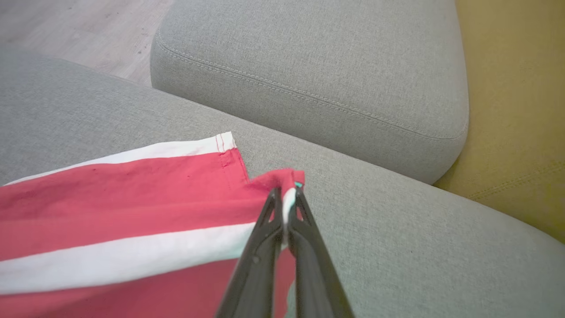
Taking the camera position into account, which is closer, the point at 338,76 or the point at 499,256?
the point at 499,256

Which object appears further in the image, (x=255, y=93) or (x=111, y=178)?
(x=255, y=93)

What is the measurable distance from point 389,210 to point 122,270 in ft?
0.75

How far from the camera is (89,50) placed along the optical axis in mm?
739

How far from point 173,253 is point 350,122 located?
11.25 inches

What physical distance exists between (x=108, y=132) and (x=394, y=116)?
0.36 meters

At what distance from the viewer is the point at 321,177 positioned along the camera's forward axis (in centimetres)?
22.2

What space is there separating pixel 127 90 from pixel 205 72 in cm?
12.0

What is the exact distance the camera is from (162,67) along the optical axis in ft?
1.12

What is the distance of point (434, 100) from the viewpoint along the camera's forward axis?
0.33 metres

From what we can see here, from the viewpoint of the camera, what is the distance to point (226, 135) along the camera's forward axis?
0.730 ft

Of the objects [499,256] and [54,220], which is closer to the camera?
[54,220]

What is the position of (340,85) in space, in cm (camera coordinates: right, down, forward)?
(8.5, -13.4, 31.8)

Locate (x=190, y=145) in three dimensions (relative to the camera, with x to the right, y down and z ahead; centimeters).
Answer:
(-9.0, -3.1, 21.3)

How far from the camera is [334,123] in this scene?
33.2 cm

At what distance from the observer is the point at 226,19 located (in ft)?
1.08

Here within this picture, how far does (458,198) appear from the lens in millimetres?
256

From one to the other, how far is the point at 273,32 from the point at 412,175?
1.055 feet

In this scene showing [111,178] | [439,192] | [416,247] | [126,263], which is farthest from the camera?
[439,192]

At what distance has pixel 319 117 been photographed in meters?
0.33

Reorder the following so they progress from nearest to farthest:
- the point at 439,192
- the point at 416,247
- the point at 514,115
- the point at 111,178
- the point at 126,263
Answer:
the point at 126,263 < the point at 111,178 < the point at 416,247 < the point at 439,192 < the point at 514,115

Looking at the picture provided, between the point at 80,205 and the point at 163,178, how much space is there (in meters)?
0.06

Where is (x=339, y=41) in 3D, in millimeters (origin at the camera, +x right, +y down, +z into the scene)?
(88, -209, 332)
